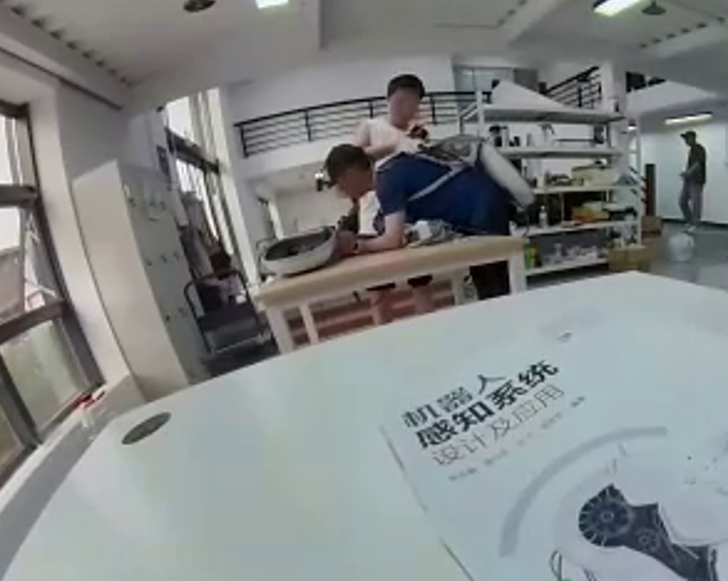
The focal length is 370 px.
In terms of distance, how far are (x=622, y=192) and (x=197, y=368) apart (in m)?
4.800

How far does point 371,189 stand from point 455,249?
0.702 meters

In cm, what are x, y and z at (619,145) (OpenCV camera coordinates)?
(277.6, -195.5, 385.3)

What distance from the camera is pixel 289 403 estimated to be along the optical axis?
1.112 ft

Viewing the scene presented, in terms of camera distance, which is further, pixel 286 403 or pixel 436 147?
pixel 436 147

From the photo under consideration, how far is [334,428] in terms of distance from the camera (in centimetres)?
26.6

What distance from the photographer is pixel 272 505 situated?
0.663ft

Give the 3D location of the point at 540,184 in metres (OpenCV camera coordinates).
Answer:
(1.795, -1.248, 3.902)

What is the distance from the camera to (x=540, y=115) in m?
3.773

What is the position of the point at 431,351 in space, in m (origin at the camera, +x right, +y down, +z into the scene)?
(0.063, 0.058, 0.369)

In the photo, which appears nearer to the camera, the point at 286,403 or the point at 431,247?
the point at 286,403

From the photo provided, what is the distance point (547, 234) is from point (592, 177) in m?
0.844

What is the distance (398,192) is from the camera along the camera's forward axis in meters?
1.853

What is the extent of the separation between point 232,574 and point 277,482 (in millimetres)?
69

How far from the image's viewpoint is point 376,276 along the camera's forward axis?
141.1cm

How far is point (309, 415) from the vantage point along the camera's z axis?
0.301 m

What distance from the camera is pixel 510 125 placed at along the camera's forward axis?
4.060 metres

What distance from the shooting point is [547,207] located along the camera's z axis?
13.102ft

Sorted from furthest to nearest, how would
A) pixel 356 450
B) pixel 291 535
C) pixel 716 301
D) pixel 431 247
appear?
pixel 431 247 > pixel 716 301 > pixel 356 450 > pixel 291 535

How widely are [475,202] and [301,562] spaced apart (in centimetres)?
185.2

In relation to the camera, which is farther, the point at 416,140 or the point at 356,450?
the point at 416,140

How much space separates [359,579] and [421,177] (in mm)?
1858

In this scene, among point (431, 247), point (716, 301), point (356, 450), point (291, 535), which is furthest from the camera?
point (431, 247)
